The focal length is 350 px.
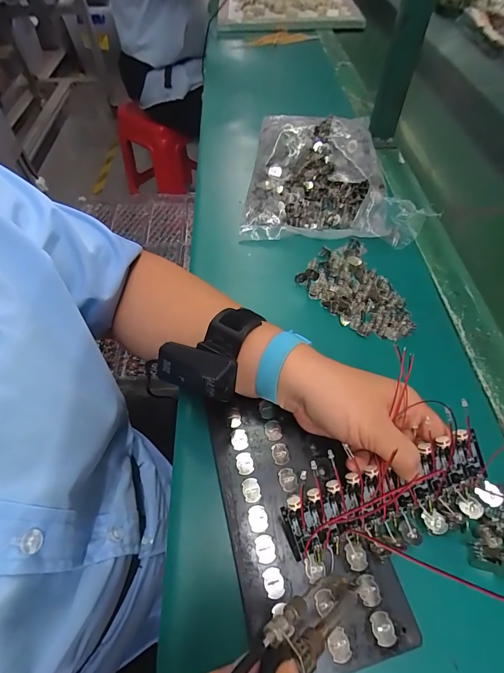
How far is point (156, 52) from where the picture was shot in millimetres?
1207

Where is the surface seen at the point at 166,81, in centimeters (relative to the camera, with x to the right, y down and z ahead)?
(-30.8, -91.8, 125.6)

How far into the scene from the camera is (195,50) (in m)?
1.177

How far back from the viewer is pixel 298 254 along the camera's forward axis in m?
0.456

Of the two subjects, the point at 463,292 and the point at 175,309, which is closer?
the point at 175,309

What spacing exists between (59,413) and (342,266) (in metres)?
0.351

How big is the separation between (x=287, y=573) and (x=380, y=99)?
3.122ft

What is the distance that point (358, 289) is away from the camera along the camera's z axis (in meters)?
0.415

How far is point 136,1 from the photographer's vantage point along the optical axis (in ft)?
3.693

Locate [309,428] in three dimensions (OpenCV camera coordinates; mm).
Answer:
(48, 76, 291)

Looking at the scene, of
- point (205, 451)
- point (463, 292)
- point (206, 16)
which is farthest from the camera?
point (206, 16)

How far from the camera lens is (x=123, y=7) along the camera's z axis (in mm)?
1154

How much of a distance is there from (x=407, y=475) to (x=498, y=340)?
0.217 meters

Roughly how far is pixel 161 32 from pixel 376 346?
136.8 centimetres

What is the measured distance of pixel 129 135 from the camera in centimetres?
146.9

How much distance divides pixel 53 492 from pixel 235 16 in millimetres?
1711

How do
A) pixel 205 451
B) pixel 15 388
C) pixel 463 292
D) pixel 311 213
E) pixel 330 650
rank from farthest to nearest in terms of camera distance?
pixel 311 213
pixel 463 292
pixel 205 451
pixel 330 650
pixel 15 388

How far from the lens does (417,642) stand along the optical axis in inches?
8.99

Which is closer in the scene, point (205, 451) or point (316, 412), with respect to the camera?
point (316, 412)

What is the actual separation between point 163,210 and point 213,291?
2.308ft

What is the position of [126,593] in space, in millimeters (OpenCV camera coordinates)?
(-115, 236, 321)

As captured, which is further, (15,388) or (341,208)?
(341,208)

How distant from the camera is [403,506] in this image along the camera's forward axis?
0.264 m
